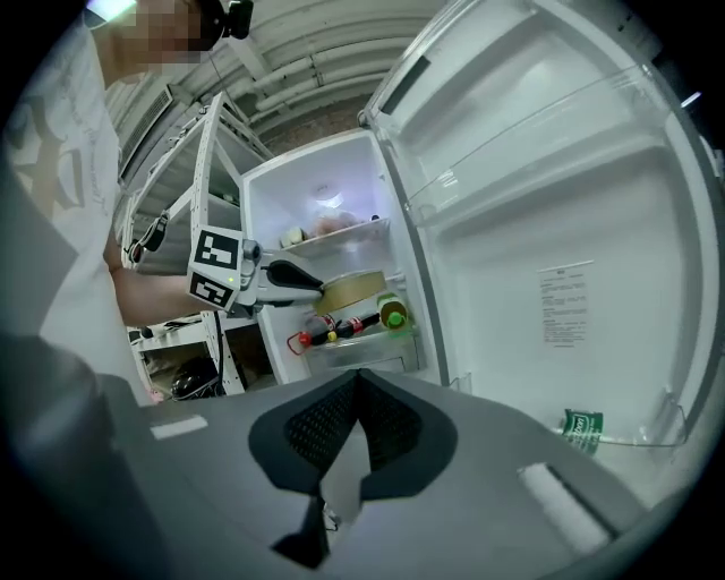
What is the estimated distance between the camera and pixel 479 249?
0.755 feet

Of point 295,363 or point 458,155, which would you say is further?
point 295,363

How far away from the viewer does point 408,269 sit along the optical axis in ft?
1.559

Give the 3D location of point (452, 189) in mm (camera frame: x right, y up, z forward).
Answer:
(144, 156, 232)

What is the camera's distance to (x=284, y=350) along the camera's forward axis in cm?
47.4

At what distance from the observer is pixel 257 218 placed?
0.479 meters

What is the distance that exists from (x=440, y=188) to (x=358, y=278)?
20.7 centimetres

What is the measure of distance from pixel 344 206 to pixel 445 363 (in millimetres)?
764

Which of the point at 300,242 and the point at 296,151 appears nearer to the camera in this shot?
the point at 296,151

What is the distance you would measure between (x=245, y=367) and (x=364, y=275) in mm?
1060

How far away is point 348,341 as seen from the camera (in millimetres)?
547

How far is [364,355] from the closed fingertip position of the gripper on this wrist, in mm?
461

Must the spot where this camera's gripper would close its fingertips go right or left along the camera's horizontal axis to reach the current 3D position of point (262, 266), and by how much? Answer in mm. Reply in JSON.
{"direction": "left", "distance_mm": 143}

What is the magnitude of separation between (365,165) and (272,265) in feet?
1.678

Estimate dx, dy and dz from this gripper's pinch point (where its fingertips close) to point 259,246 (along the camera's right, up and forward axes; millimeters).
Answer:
(-142, 113, 119)

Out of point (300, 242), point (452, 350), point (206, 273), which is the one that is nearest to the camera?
point (206, 273)

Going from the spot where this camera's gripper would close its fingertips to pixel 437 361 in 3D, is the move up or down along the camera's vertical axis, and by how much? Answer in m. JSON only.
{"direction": "down", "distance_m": 0.111}

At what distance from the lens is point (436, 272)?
0.910 feet

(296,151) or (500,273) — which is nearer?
(500,273)

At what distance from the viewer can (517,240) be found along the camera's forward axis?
18.0 cm

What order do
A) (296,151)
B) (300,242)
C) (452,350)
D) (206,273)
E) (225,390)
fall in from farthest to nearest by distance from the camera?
(300,242) → (296,151) → (225,390) → (452,350) → (206,273)

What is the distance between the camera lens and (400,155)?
27.1 centimetres

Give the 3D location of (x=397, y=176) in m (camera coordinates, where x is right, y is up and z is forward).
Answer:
(0.074, 0.235, 0.319)

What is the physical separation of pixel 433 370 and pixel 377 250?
0.577 metres

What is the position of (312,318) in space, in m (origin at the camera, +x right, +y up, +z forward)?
(-0.179, -0.112, 0.594)

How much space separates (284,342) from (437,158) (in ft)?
1.936

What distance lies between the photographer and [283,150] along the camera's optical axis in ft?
3.413
